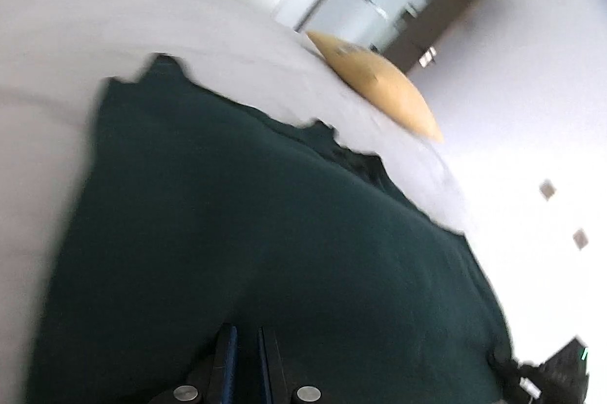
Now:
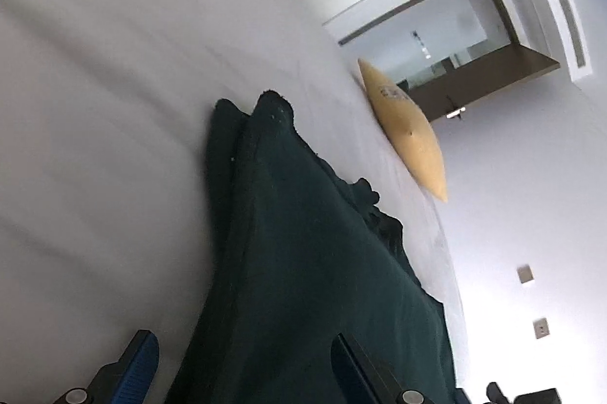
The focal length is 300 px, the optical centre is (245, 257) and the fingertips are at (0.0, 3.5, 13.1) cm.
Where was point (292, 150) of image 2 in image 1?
[185, 96]
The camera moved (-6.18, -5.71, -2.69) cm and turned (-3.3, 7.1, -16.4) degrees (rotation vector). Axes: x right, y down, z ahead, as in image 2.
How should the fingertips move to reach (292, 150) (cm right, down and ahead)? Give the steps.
Same point in image 1: (185, 96)
Lens distortion: too large to triangulate
Depth ~ 20.5 cm
Right of the camera ~ 3.4 cm
Down from the camera ~ -7.7 cm
From the fingertips = (right, down, depth) - fingertips = (3.4, -7.7, 20.5) - (0.0, 3.5, 13.1) = (3.4, -11.2, 7.4) cm
If I closed now, would that point be between the fingertips? no
